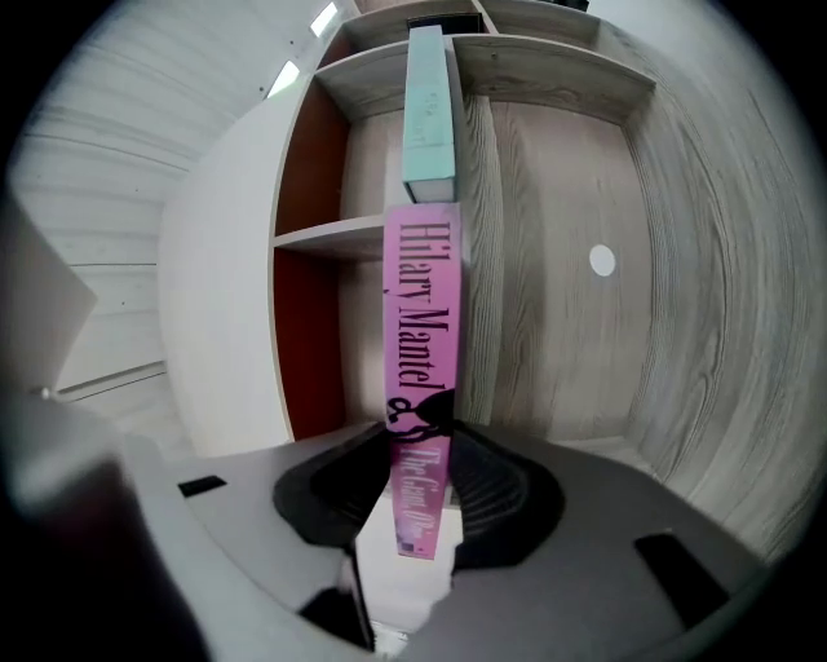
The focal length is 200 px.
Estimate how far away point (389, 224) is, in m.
0.09
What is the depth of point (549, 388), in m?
0.27
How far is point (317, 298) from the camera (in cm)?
27.0
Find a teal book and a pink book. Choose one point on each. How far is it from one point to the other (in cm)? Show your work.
Teal book: pixel (429, 168), depth ≈ 10.7 cm
Pink book: pixel (423, 256), depth ≈ 8.8 cm
Offset in the image plane ≈ 7.1 cm
Depth offset = 10.7 - 8.8 = 1.9 cm
Straight-line distance = √(offset in the image plane² + depth offset²) = √(7.1² + 1.9²) = 7.3 cm
